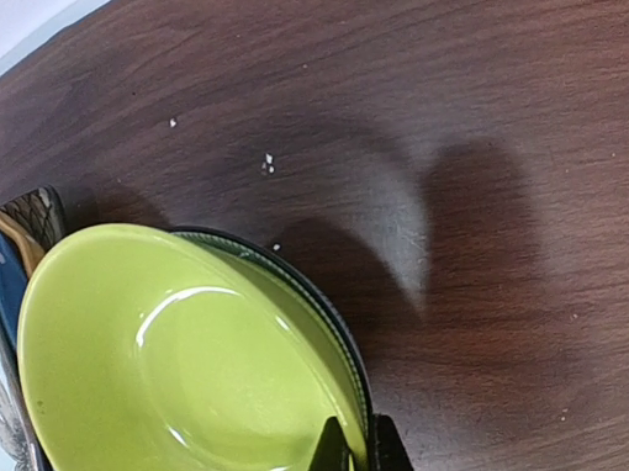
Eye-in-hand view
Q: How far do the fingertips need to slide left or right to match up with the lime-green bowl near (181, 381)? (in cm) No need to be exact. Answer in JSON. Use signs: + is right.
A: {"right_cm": -6}
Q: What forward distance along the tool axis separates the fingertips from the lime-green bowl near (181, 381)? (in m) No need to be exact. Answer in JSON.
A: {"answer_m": 0.03}
